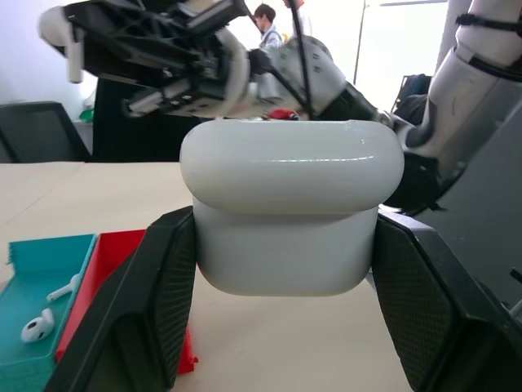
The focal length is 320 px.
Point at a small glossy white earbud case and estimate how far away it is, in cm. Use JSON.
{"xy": [291, 203], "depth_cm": 7.4}
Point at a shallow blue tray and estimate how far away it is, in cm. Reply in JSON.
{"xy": [33, 277], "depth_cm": 36.0}
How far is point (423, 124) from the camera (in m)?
0.309
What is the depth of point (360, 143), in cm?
7.3
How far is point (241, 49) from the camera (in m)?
0.234
